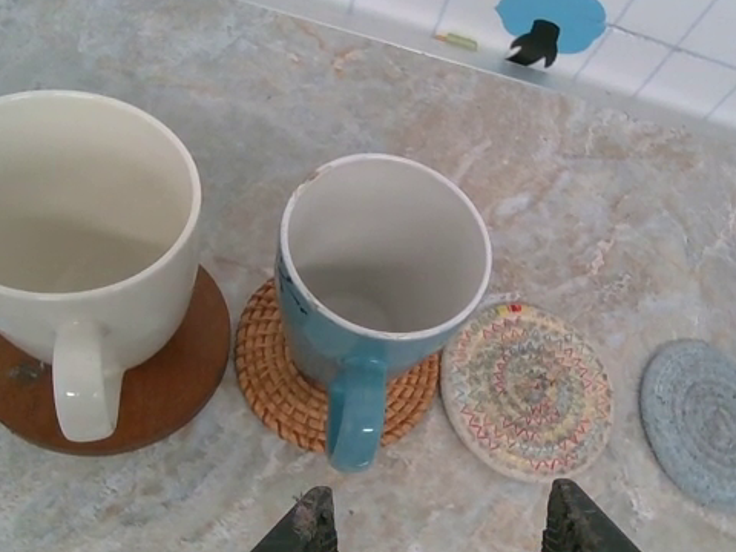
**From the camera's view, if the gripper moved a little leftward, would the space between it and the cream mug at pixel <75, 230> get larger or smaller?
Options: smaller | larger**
smaller

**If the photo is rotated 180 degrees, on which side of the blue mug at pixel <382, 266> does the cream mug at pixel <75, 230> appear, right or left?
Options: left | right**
right

